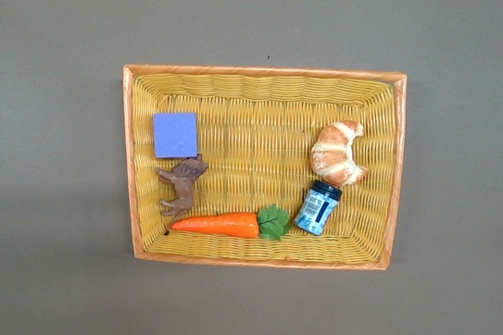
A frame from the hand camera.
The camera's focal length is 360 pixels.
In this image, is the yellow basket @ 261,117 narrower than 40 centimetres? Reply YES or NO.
YES.
